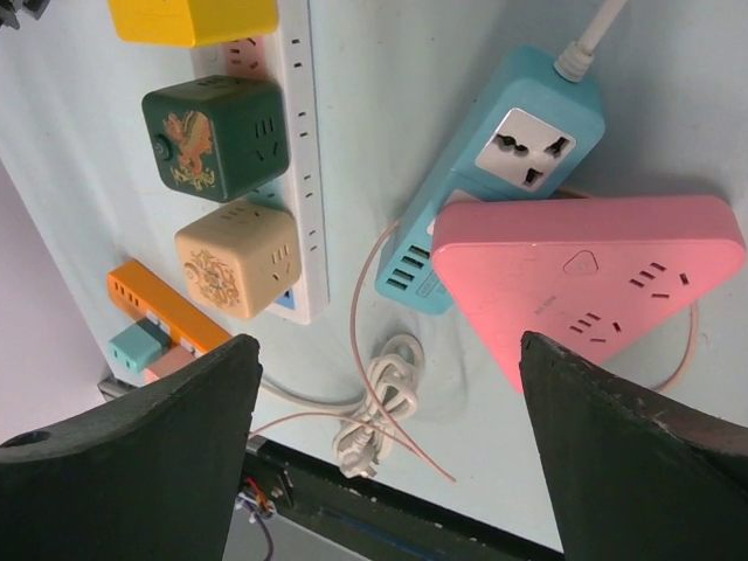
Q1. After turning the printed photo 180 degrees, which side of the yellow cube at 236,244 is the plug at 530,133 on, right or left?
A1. left

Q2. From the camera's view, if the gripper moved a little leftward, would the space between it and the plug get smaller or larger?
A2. larger

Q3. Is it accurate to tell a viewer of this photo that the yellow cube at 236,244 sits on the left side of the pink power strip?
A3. yes

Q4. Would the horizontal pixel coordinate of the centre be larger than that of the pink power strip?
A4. no

